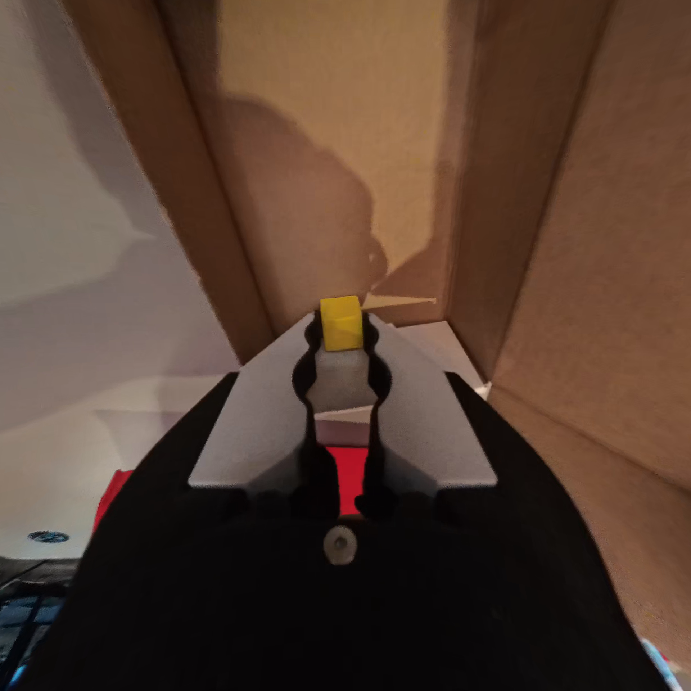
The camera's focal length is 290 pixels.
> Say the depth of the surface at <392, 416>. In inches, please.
3.1 in
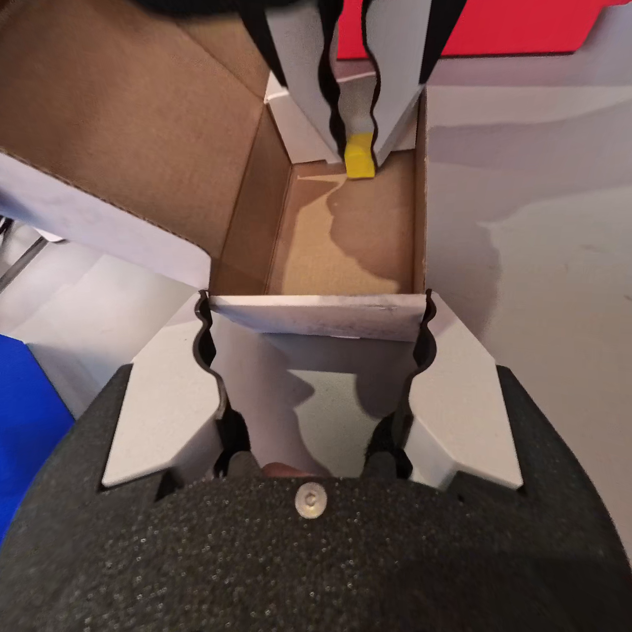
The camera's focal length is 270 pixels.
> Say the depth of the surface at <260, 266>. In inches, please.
7.1 in
